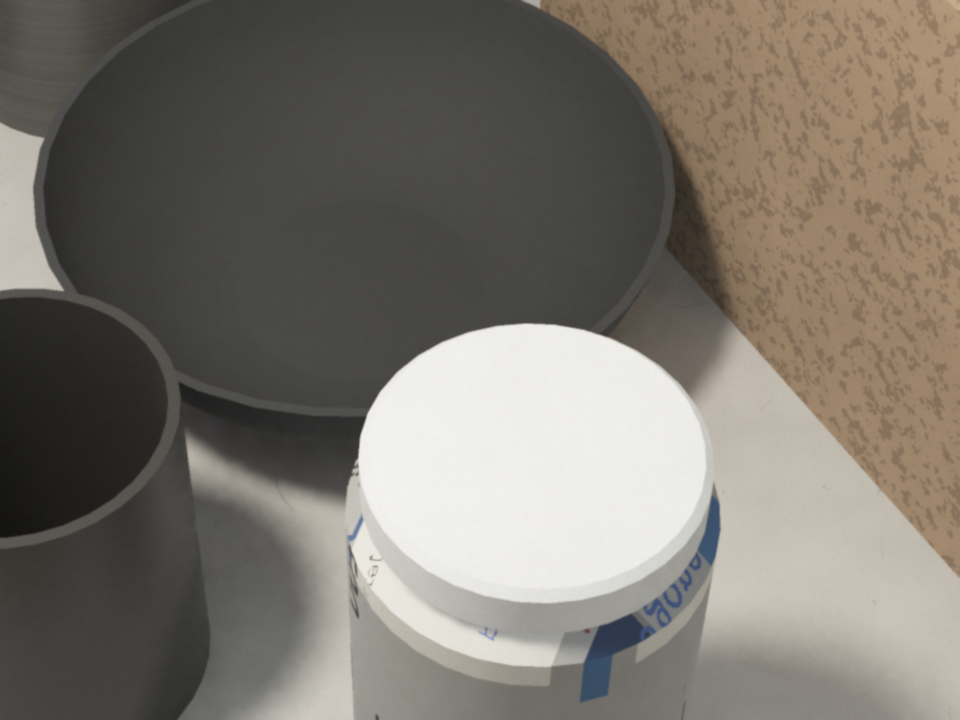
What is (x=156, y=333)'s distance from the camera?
0.646 meters

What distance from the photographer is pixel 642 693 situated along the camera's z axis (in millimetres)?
461

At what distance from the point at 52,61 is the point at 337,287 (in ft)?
0.397

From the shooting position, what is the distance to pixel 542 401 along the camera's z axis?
0.460m

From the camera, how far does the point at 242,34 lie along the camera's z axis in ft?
2.296

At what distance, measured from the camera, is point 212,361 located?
650 millimetres

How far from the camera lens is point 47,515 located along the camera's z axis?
607 mm

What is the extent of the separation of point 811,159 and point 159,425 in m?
0.194

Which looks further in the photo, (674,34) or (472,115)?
(472,115)

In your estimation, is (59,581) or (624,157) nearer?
(59,581)

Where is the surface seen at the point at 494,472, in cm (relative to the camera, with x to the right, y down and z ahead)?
(0.3, 2.3, 44.7)

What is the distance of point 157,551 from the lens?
523mm

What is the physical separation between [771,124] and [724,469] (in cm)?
10.3

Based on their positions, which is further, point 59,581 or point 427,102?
point 427,102

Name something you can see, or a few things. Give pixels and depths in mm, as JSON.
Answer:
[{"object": "jar", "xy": [530, 534], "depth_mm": 436}]

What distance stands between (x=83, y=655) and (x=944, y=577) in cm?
24.5

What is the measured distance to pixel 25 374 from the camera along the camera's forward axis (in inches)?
22.12

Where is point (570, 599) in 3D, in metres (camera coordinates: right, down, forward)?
(0.018, 0.048, 0.428)
